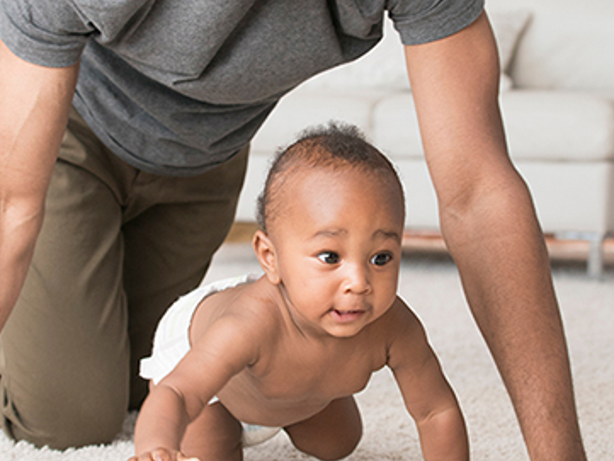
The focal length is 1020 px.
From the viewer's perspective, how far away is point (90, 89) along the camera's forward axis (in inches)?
50.8

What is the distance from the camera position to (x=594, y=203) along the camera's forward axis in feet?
8.93

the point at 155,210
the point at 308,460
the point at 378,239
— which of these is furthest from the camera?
the point at 155,210

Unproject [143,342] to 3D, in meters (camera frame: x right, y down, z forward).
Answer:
(-0.25, 0.17, 1.58)

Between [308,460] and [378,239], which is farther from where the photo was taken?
[308,460]

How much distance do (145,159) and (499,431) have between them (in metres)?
0.59

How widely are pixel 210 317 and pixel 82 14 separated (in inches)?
13.4

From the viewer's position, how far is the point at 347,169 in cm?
94

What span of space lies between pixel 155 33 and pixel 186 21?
0.14ft

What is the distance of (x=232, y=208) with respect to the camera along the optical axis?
157 cm

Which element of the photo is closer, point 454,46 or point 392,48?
point 454,46

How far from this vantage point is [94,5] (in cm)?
100

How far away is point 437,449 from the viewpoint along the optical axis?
3.40ft

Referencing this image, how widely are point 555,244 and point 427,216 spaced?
99 cm

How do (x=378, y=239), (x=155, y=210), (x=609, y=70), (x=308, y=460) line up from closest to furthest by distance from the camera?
1. (x=378, y=239)
2. (x=308, y=460)
3. (x=155, y=210)
4. (x=609, y=70)

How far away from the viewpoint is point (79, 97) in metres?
1.32

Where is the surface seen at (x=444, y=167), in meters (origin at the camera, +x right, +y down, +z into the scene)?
(0.15, -0.07, 1.09)

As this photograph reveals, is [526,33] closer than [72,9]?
No

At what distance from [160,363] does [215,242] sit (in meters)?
0.47

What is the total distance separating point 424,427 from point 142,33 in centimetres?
51

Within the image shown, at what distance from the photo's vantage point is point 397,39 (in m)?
3.27

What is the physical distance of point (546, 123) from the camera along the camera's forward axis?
273cm

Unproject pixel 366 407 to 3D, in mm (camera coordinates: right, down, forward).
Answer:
(87, 259, 1493)
